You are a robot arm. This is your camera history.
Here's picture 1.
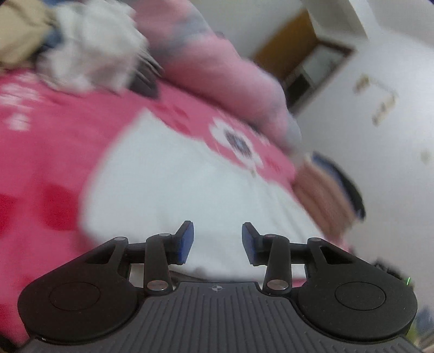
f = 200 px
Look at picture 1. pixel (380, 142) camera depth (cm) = 131.9
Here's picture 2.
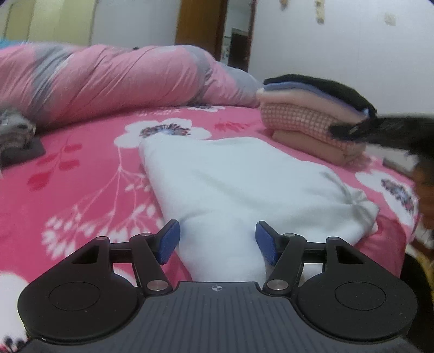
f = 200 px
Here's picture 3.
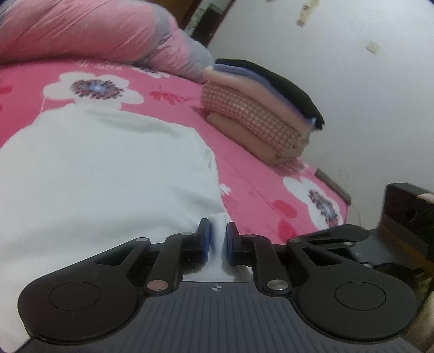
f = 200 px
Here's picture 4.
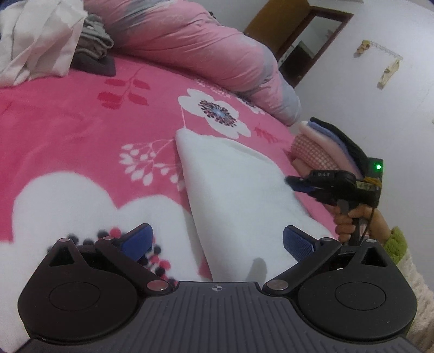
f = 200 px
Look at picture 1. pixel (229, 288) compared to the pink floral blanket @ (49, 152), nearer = pixel (229, 288)
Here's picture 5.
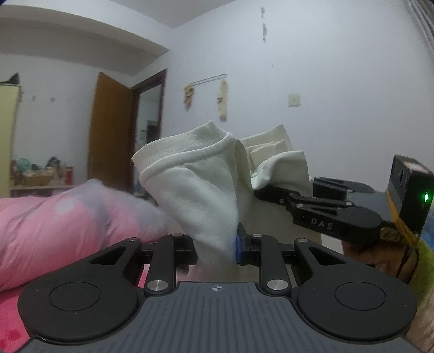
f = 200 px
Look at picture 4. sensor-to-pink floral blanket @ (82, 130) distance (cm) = 20.7
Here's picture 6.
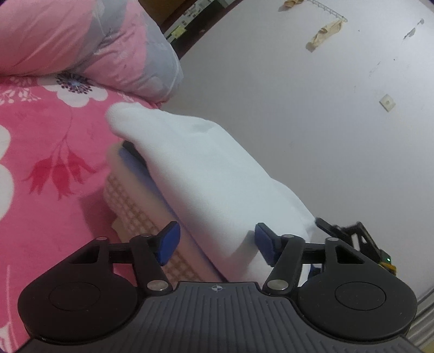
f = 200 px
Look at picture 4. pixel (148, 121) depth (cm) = 31.7
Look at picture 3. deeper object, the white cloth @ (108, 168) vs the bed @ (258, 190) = bed
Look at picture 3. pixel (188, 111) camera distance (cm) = 50.7
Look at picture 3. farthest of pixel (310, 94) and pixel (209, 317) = pixel (310, 94)
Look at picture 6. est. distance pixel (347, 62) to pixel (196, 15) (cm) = 181.9
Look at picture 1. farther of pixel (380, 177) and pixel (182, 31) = pixel (380, 177)
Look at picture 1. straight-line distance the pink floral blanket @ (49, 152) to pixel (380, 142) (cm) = 198.7
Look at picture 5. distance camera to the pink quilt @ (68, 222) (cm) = 54.8
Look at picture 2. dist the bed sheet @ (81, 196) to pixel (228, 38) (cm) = 299.6
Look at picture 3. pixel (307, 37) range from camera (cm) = 112.7
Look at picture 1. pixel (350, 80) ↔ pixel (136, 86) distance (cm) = 234.4
